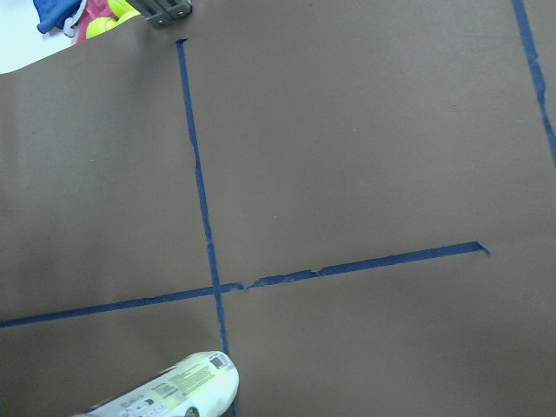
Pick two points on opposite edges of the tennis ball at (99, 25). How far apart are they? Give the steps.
True span ≈ 4.9 cm
Opposite edges: (86, 31), (113, 20)
Span in pixels = √((113 − 86)² + (31 − 20)²) = 29 px
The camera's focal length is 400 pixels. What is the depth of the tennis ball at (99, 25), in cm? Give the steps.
Depth = focal length × true span / span in pixels = 400 × 4.9 / 29 = 67.6 cm
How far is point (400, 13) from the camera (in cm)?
45.9
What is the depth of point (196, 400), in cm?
39.6
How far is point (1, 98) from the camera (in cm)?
66.6
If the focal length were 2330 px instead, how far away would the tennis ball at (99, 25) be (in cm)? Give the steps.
Depth = focal length × true span / span in pixels = 2330 × 4.9 / 29 = 393.7 cm
